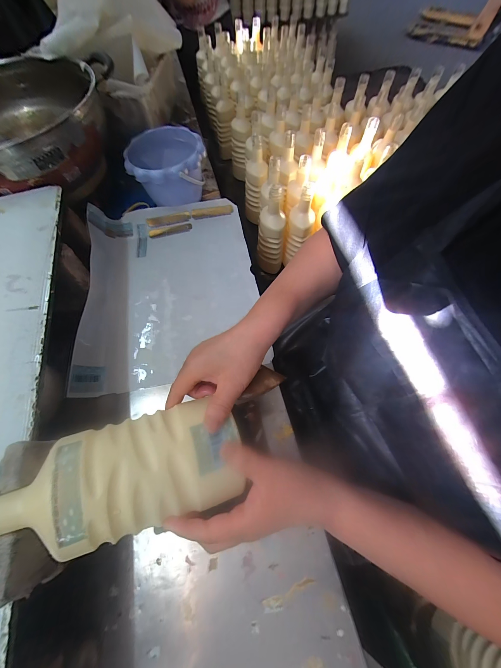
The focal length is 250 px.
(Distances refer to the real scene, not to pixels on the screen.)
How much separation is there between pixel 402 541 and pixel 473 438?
0.13m

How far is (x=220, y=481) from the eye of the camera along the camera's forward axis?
0.25 meters

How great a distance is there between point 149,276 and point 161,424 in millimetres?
331

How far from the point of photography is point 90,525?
0.21 meters

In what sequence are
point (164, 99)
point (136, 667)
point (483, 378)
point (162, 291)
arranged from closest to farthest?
point (483, 378), point (136, 667), point (162, 291), point (164, 99)

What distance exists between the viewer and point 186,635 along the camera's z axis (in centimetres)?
28.6

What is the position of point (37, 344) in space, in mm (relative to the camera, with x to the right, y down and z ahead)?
(-259, 12, 305)

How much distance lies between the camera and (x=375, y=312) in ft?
0.78

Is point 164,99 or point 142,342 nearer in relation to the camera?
point 142,342

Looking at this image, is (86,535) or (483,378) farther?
(86,535)

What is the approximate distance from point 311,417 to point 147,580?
29.0 cm

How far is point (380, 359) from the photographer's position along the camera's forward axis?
241 millimetres

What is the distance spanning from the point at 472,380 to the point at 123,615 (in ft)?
1.47

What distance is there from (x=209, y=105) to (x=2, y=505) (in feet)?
4.56

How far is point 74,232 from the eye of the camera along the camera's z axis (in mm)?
419

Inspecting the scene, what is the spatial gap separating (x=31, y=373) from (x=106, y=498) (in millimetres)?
178

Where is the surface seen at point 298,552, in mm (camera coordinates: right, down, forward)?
(59, 273, 313)

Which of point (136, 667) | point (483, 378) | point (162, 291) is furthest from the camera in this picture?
point (162, 291)

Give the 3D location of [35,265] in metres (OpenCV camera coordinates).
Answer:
(-0.299, -0.095, 0.350)

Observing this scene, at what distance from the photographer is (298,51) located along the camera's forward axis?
108.1 centimetres

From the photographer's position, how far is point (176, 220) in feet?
1.78

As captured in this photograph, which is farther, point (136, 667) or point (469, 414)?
point (136, 667)

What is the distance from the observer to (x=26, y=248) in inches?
14.28
